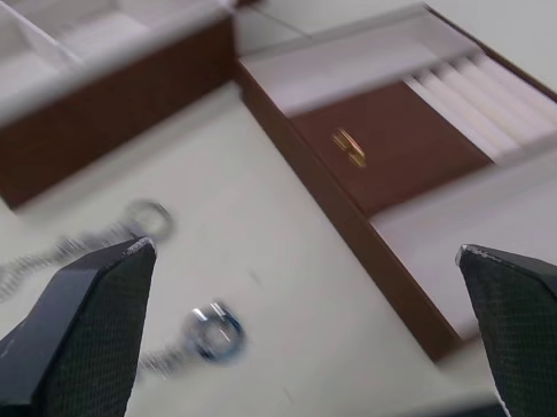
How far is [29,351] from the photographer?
0.059m

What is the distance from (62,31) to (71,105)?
15.7 centimetres

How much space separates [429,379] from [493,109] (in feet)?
0.593

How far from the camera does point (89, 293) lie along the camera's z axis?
0.226 ft

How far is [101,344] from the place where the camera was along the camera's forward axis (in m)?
0.071

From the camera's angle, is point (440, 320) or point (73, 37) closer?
point (440, 320)

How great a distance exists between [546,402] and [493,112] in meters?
0.245

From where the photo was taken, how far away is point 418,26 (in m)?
0.319

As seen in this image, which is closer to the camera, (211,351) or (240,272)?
(211,351)

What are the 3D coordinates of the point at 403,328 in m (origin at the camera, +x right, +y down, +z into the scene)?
(0.057, 0.054, 0.201)

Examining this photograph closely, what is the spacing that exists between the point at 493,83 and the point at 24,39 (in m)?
0.332

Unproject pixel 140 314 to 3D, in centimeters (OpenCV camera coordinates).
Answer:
(-2.8, 2.2, 9.1)

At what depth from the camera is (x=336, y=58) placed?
322 mm

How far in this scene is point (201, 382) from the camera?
0.183 m

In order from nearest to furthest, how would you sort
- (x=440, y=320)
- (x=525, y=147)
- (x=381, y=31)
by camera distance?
1. (x=440, y=320)
2. (x=525, y=147)
3. (x=381, y=31)

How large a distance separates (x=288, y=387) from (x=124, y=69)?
18.0cm

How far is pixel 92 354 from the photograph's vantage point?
0.221 ft

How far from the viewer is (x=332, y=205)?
0.758ft

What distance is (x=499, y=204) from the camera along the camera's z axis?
239 millimetres

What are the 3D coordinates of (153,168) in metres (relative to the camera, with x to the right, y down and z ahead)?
(-0.075, -0.023, 0.266)

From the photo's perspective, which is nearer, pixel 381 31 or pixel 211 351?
pixel 211 351

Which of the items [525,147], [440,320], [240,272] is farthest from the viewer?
[525,147]
